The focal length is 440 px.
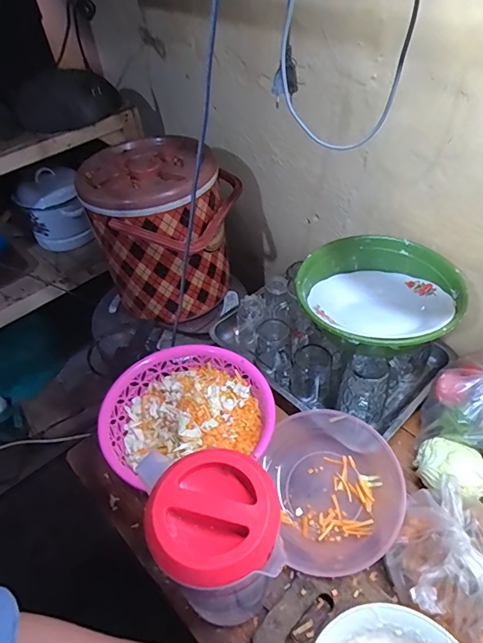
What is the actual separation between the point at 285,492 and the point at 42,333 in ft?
4.14

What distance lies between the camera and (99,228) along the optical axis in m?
0.84

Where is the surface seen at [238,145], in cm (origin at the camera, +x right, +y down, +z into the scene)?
(-0.7, -42.5, 104.6)

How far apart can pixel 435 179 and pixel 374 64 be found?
19.2cm

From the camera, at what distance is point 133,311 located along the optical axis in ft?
3.37

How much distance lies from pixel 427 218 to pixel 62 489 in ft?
4.91

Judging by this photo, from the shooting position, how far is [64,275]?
1.18 metres

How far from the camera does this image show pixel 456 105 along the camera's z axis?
1.905 ft

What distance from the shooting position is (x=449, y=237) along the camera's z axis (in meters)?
0.69

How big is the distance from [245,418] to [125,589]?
739mm

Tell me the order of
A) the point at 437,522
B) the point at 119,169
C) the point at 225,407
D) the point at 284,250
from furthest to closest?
the point at 284,250 → the point at 119,169 → the point at 225,407 → the point at 437,522

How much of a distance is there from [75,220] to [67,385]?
2.053ft

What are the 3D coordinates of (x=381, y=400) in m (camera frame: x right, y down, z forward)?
(0.216, 0.122, 0.674)

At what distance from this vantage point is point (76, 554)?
1.13m

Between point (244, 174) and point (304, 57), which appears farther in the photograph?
point (244, 174)

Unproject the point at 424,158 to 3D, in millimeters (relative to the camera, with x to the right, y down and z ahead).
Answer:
(276, -246, 655)

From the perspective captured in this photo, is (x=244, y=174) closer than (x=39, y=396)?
Yes

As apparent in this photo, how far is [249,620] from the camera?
53.6cm

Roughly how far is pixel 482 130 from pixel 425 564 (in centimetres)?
55.8

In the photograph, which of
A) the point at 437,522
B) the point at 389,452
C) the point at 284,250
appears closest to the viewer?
the point at 437,522

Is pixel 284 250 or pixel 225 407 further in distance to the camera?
pixel 284 250

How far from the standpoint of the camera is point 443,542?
515mm

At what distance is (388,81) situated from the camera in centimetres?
65.3
